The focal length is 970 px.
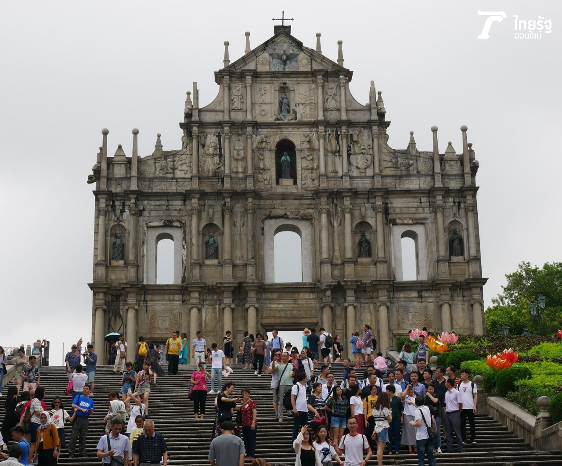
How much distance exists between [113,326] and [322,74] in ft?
48.8

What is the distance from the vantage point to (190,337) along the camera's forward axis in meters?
41.2

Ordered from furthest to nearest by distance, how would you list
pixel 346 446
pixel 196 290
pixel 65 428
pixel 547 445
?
pixel 196 290
pixel 65 428
pixel 547 445
pixel 346 446

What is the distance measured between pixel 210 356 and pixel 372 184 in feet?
57.0

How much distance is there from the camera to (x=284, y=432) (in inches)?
902

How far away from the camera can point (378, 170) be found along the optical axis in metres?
43.7

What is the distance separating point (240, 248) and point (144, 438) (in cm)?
2598

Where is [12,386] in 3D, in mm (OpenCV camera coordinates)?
(-5857, 3347, 21172)

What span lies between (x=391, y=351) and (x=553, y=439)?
49.1 feet

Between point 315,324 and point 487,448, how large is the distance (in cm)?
2042

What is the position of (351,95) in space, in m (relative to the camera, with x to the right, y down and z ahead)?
(3.25, -6.38, 45.12)

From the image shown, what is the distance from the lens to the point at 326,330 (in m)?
41.5

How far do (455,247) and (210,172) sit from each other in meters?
11.5

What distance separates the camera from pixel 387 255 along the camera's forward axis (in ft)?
140

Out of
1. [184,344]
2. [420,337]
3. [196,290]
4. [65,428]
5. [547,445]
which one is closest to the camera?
[547,445]

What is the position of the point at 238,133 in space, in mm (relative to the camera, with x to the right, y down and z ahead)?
(-1929, -4517, 44250)

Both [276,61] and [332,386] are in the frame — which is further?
[276,61]

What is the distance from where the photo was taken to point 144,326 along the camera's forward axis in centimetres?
4175

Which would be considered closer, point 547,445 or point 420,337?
point 547,445

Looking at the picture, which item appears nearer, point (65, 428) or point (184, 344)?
point (65, 428)

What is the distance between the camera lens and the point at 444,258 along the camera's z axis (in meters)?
42.7

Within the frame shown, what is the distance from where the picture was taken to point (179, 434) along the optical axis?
75.1ft

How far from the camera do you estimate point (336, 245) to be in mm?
42750
